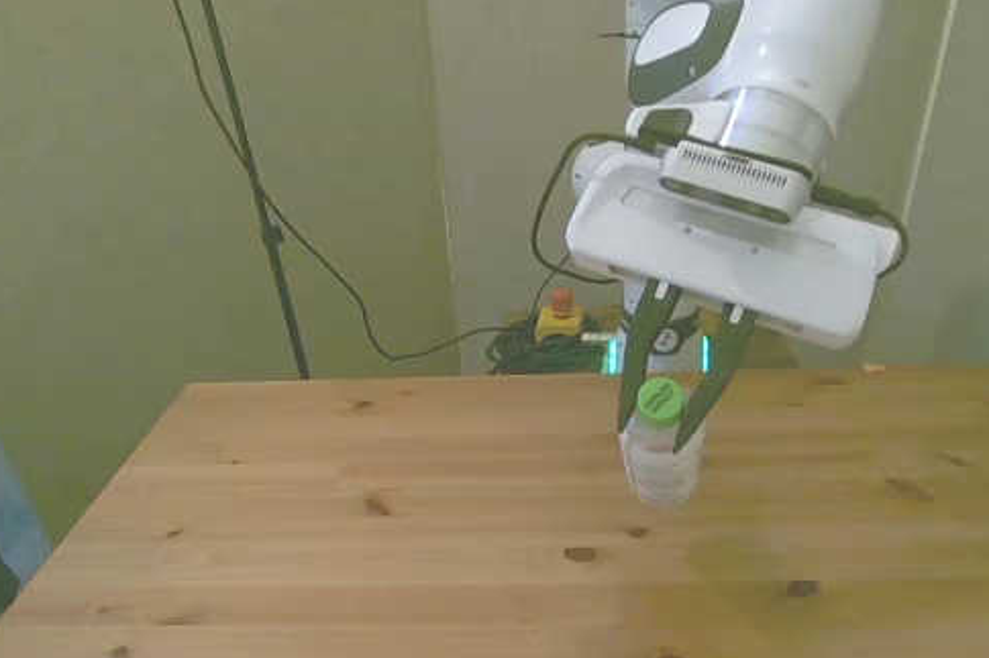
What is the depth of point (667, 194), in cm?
52.6
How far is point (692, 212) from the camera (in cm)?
52.0
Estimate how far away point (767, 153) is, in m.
0.489
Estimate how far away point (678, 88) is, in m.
0.556
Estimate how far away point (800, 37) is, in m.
0.496
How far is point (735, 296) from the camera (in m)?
0.504
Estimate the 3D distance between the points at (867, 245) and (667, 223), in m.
0.123
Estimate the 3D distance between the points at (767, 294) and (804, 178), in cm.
7.7
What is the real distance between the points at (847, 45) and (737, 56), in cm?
6.7
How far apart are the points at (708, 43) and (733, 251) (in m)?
0.147
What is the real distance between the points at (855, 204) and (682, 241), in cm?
11.1
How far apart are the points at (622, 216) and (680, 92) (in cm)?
10.9
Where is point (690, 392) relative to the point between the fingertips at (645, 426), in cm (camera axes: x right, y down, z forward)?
2.7, -2.2, -1.4
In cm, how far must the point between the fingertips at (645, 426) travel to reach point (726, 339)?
7.6
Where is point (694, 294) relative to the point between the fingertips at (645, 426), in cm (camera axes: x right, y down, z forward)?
3.5, -8.9, 2.0
